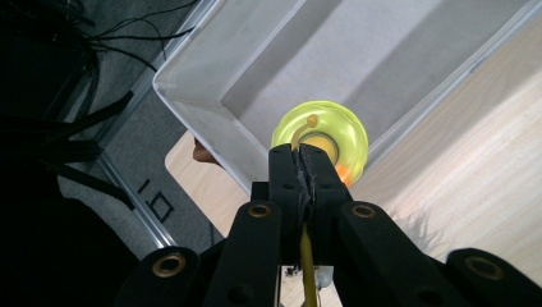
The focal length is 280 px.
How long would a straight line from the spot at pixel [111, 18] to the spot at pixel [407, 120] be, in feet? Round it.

5

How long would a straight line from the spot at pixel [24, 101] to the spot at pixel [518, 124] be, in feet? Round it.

6

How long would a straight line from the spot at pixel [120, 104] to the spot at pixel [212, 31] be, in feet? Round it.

4

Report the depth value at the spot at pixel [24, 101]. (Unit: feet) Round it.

4

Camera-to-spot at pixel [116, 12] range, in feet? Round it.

5

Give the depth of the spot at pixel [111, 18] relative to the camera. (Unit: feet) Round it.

5

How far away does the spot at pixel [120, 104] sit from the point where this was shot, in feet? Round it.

4

